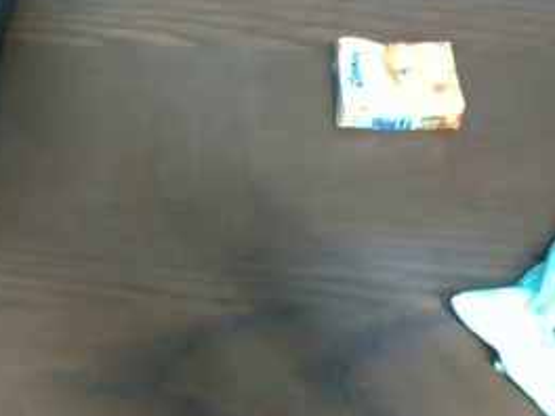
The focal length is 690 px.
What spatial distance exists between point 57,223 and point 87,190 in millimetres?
25

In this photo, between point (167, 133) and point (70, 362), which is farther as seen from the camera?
point (167, 133)

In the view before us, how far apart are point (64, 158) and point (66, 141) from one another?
0.48 inches

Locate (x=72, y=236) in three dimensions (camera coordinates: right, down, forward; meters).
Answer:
(-0.111, 0.015, 0.368)

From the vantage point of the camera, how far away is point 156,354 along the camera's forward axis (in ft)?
1.11

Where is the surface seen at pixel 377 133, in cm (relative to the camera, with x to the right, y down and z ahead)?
(6.0, -4.6, 41.3)

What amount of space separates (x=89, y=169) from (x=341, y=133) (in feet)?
0.49

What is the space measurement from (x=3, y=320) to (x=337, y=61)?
0.770 ft

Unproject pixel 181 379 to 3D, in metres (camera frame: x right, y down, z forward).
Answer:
(-0.046, 0.082, 0.333)

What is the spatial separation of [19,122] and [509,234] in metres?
0.29

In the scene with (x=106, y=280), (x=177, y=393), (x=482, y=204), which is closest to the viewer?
(x=177, y=393)

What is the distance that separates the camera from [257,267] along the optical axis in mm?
365

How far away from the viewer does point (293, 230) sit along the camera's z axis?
0.38 m

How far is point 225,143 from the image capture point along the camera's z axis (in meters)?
0.40

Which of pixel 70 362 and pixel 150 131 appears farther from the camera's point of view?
pixel 150 131

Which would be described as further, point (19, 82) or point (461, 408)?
point (19, 82)

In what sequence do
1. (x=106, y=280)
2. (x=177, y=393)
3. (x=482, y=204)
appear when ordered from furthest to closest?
(x=482, y=204)
(x=106, y=280)
(x=177, y=393)

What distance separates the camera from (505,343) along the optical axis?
0.34m

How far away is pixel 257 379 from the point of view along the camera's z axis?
33.5 cm

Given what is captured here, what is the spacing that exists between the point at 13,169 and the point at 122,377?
140mm

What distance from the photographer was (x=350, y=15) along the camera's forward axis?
0.46 metres

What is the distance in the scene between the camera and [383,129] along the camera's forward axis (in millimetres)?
412

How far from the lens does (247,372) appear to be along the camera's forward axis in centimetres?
33.7
